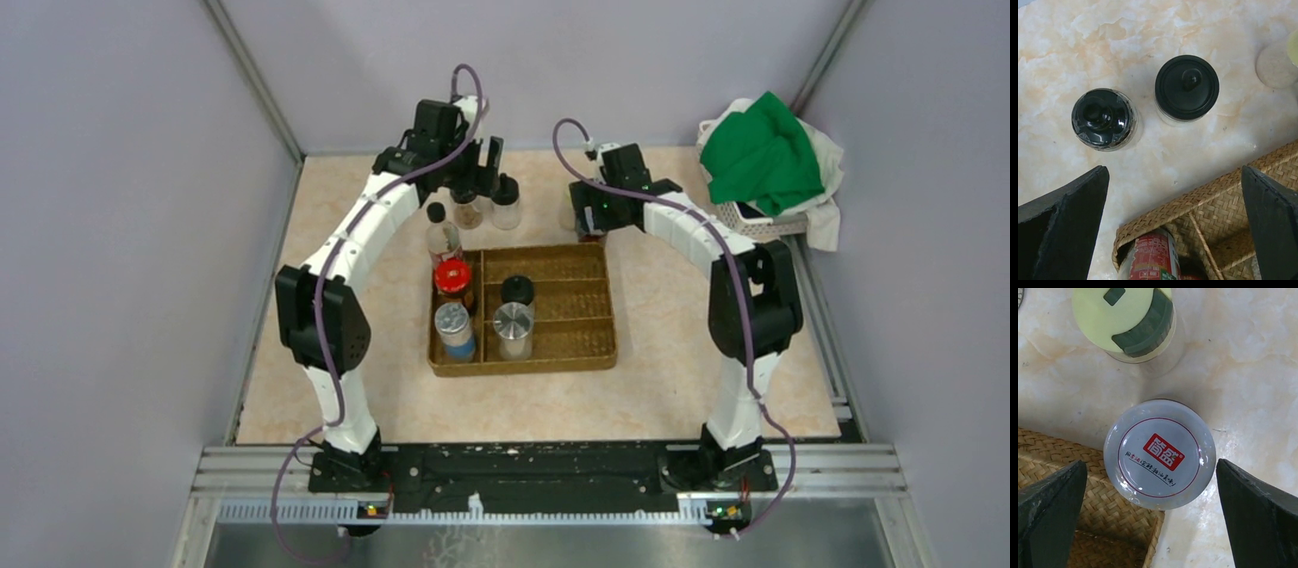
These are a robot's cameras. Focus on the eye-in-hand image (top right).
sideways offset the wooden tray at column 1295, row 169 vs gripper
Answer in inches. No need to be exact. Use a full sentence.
For the fingers to line up with the wooden tray at column 1295, row 169, the hand should shift 7 in to the right.
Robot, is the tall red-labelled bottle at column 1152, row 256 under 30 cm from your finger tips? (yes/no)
Yes
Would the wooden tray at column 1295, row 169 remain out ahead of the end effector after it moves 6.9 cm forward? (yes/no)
Yes
